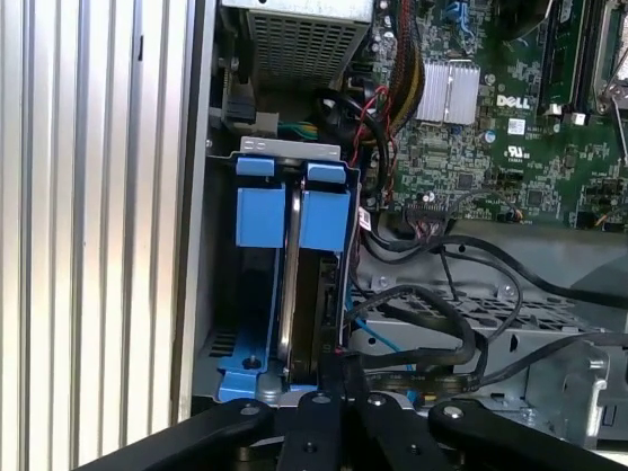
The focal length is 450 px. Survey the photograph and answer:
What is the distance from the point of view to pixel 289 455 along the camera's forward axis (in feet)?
0.262

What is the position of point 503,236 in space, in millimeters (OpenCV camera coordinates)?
(153, 0, 364)

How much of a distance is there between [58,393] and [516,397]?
0.334 meters

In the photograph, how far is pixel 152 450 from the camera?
8.4 cm

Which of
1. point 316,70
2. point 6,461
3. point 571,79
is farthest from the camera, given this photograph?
point 6,461

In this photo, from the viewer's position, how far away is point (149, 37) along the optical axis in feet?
1.085

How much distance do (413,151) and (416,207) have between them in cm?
4.2

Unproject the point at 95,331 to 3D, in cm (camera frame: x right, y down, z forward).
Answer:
(-17.0, 7.5, 34.1)

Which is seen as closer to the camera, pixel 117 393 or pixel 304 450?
pixel 304 450

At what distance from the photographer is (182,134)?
33.9 centimetres

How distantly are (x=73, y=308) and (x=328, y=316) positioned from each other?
0.760ft

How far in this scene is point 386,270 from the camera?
35.5 centimetres

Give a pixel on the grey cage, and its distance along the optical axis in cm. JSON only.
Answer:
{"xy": [505, 330], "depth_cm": 27.7}

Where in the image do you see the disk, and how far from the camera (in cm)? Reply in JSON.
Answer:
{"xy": [306, 287], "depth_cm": 20.8}

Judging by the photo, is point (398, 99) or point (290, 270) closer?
point (290, 270)

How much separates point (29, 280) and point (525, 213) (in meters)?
0.387

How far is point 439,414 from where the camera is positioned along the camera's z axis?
9.7 centimetres

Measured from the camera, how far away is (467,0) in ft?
1.074

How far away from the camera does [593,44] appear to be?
0.330 meters
